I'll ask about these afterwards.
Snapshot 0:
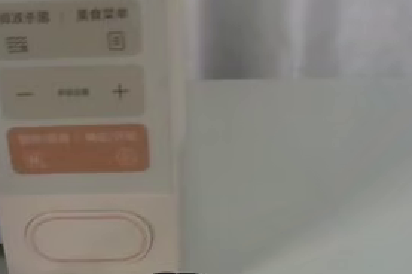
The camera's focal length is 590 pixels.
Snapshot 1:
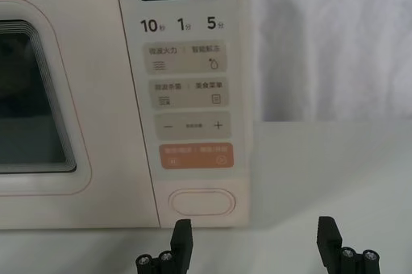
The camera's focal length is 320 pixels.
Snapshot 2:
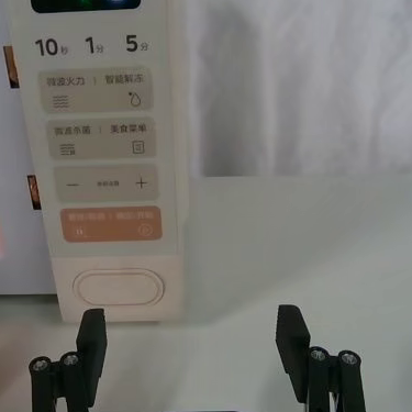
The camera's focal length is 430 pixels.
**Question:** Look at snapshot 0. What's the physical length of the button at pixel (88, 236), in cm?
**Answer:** Approx. 5.8 centimetres

